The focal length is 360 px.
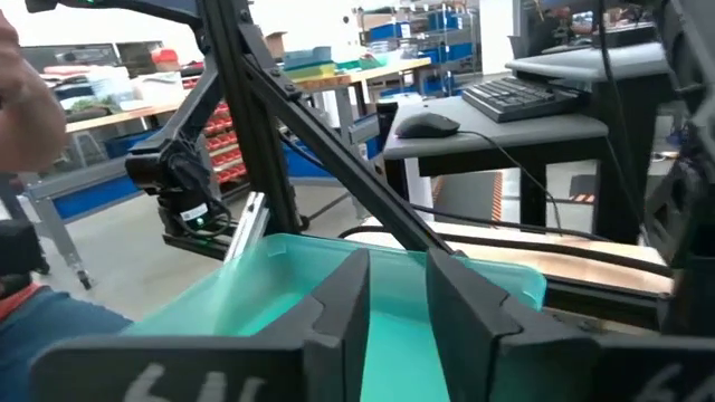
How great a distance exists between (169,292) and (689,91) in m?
2.094

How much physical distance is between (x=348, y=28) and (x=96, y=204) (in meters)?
2.428

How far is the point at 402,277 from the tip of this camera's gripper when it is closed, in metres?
0.199

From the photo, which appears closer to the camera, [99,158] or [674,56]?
[674,56]

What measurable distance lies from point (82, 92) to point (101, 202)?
2.355 feet

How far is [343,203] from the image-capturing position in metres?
2.564

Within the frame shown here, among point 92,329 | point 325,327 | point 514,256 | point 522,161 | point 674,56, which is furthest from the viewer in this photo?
point 522,161

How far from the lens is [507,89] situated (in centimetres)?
81.8

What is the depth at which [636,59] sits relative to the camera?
579 millimetres

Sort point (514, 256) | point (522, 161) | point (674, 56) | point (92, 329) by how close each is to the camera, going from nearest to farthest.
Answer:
point (674, 56), point (514, 256), point (92, 329), point (522, 161)

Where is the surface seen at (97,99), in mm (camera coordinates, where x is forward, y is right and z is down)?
(2241, -1658, -647)

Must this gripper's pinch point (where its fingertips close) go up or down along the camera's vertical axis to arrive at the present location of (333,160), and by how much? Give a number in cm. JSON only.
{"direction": "up", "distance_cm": 5.5}

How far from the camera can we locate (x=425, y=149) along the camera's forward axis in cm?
60.3

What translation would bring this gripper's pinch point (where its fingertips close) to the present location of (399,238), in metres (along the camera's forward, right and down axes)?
(0.186, 0.019, 0.010)

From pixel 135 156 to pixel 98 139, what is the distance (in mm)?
2274

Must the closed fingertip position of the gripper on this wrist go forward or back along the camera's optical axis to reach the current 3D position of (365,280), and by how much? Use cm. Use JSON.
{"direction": "back", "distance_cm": 2.6}

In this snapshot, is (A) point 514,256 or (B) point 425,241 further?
(A) point 514,256

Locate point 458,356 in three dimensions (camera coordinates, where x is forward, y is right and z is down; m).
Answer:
(0.082, 0.022, 0.035)

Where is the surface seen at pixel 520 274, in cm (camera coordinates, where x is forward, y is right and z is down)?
(24.4, 10.7, 4.8)

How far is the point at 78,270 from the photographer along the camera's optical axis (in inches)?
80.63

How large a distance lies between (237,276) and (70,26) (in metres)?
3.627

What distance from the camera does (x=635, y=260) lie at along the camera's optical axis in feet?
0.978

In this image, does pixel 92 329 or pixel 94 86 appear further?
pixel 94 86

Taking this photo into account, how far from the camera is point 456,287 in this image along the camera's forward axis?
0.081m

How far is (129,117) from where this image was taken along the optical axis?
214.9cm

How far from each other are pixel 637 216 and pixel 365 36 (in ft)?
12.335

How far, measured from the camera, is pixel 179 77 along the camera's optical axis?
242.1cm
